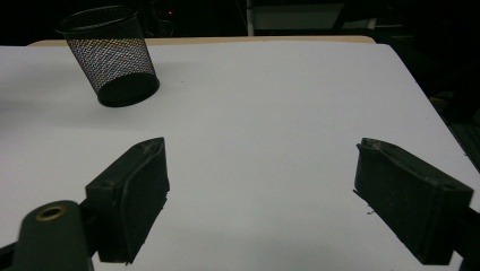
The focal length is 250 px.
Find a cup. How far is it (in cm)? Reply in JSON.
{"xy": [110, 53], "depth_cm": 27.0}
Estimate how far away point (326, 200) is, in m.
0.18
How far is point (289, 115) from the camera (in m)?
0.27
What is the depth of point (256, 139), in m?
0.24
